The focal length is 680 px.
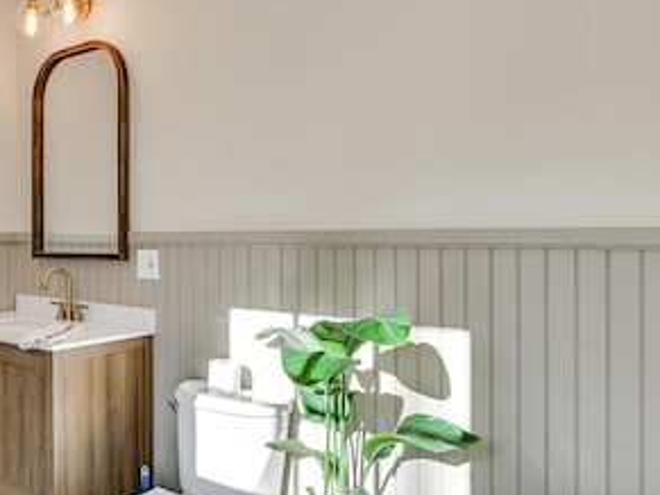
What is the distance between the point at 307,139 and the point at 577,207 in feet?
2.64

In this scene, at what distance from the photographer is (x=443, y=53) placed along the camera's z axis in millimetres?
1977

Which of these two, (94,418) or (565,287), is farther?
(94,418)

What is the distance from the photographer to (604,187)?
5.90 feet

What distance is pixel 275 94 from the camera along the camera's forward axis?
7.41 ft

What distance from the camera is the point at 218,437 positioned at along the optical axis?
2.12 metres

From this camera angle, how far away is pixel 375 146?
209 centimetres

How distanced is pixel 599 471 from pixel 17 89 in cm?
275

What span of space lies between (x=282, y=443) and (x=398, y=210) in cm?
76

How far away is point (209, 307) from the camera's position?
7.88ft

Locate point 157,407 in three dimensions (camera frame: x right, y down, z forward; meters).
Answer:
(-0.66, 0.61, 2.53)

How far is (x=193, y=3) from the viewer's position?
2423 mm

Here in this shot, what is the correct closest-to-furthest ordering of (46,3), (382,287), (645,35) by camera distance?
(645,35)
(382,287)
(46,3)

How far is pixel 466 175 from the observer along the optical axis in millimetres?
1956

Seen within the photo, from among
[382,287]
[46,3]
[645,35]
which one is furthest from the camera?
[46,3]

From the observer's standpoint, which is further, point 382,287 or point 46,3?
point 46,3

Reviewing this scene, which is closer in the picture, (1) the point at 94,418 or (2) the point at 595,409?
(2) the point at 595,409

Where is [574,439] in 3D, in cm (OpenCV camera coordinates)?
(57, 47, 182)

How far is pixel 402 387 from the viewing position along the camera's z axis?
2.04 metres

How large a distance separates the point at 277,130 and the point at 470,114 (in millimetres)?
627

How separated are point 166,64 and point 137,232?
0.66m

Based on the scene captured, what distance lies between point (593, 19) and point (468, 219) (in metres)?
0.56

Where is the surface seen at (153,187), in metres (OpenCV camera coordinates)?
(-0.69, -0.23, 2.57)
